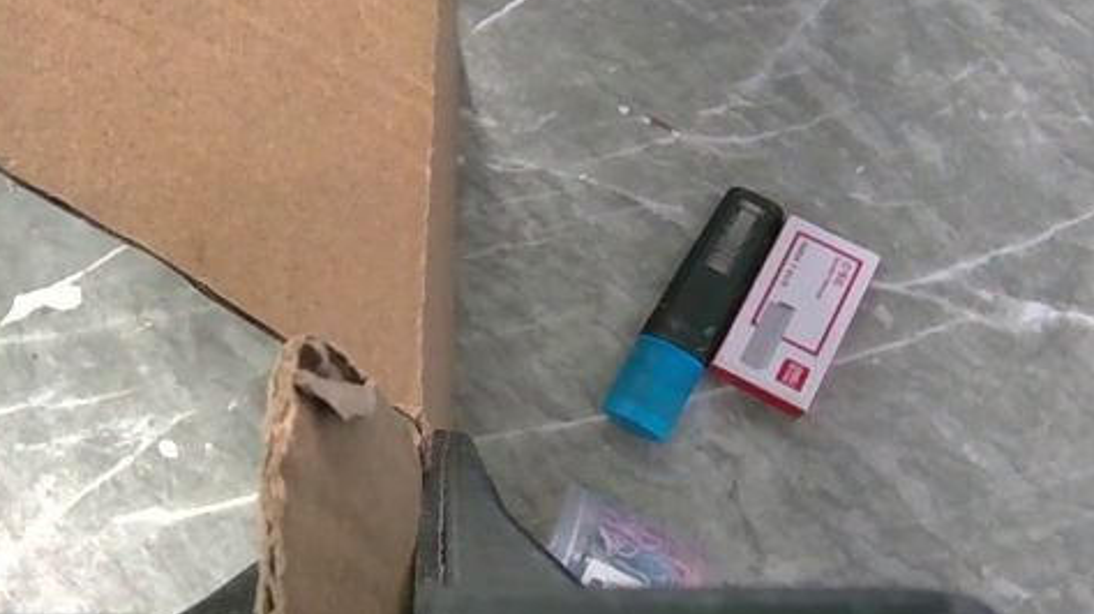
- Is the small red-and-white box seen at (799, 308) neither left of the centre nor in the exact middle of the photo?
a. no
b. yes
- b
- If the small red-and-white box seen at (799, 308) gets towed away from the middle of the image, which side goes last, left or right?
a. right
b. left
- b
